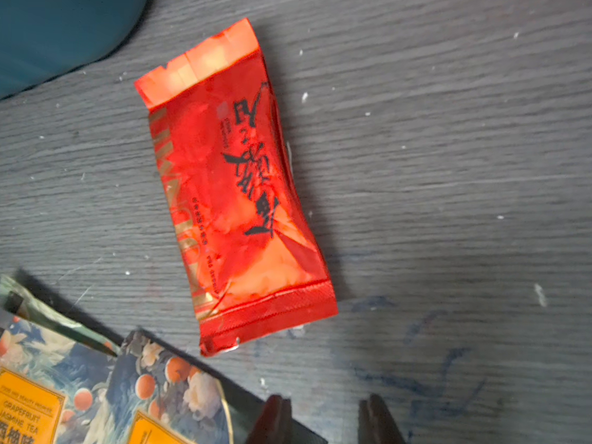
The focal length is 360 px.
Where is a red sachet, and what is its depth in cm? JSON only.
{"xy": [259, 279], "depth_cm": 12.2}
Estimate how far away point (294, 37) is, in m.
0.141
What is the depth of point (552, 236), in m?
0.107
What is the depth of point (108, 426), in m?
0.142
